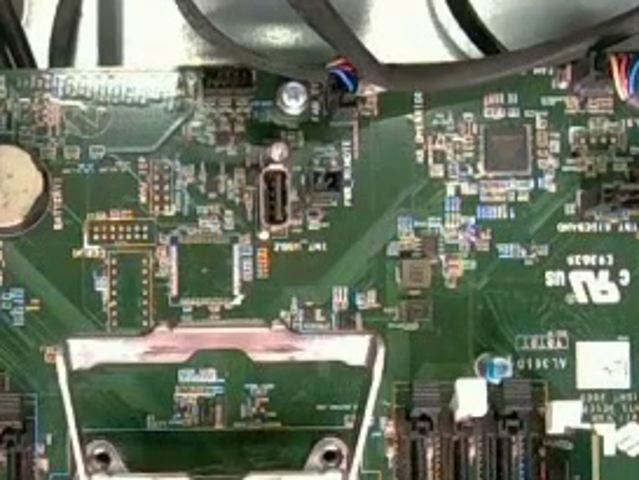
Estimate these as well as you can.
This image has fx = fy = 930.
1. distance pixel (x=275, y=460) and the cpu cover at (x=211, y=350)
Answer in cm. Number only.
3
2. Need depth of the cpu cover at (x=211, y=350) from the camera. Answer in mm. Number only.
222
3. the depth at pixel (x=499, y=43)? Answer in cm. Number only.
24
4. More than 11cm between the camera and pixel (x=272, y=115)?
yep
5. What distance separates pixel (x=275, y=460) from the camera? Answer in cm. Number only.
22
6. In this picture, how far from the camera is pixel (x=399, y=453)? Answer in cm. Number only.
22
